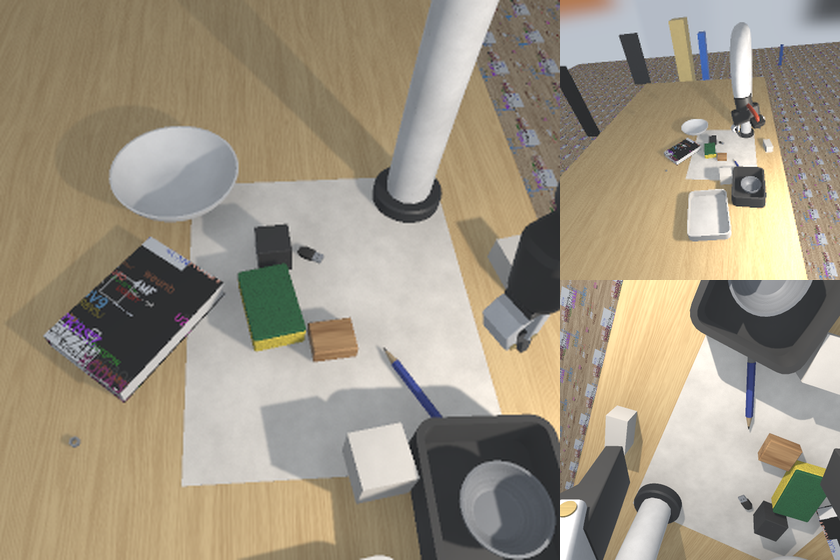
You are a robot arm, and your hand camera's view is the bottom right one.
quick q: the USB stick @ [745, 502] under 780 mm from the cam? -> yes
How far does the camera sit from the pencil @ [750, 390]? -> Close to 317 mm.
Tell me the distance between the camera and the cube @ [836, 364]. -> Estimated at 245 mm.
